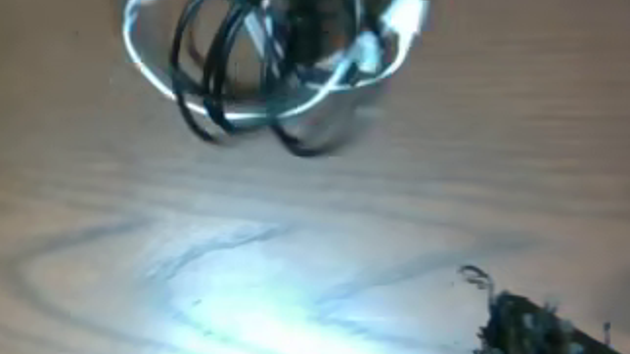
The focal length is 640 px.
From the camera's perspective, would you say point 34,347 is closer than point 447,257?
No

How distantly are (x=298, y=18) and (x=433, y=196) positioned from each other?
0.115 m

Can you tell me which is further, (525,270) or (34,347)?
(34,347)

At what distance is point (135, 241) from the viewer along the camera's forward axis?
1.184 feet

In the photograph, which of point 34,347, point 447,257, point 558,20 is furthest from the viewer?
point 34,347

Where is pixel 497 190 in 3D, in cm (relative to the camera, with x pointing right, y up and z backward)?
(8.9, -0.6, -33.9)

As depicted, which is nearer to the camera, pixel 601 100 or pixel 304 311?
pixel 601 100

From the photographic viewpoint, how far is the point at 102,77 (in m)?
0.348

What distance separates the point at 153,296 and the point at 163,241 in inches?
1.32

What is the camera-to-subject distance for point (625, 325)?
0.343 m

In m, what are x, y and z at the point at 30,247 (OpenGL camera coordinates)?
(-0.173, -0.044, -0.367)

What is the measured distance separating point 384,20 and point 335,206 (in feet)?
0.328

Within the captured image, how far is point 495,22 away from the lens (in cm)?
32.7

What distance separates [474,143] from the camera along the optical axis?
33.7 cm

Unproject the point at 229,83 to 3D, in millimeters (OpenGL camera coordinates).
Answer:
(-47, 51, -342)

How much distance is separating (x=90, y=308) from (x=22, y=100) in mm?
131

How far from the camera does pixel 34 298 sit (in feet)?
1.221

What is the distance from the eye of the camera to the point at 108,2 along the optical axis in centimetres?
34.2

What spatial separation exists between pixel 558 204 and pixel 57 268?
0.907ft

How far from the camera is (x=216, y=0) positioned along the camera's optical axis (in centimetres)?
33.6

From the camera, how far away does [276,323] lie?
0.360 metres

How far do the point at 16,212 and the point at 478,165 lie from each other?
26.4 cm

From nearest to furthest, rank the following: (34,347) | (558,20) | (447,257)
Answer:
1. (558,20)
2. (447,257)
3. (34,347)
